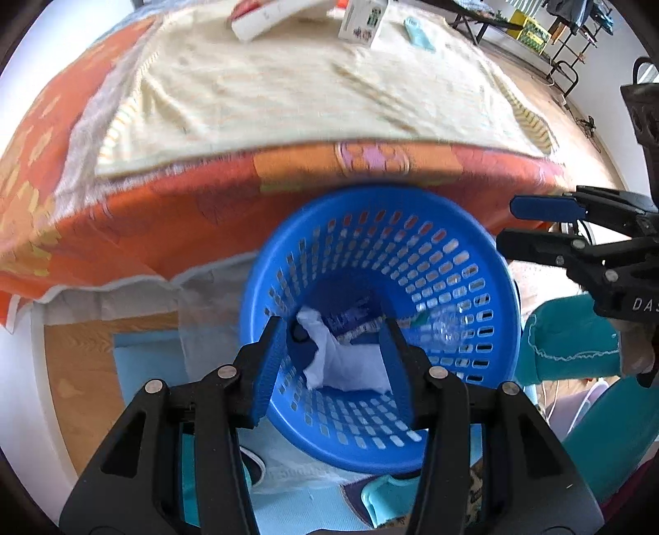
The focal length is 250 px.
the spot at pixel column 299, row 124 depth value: 15.9 centimeters
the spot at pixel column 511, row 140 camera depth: 20.9 centimeters
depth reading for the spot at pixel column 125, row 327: 36.9 centimeters
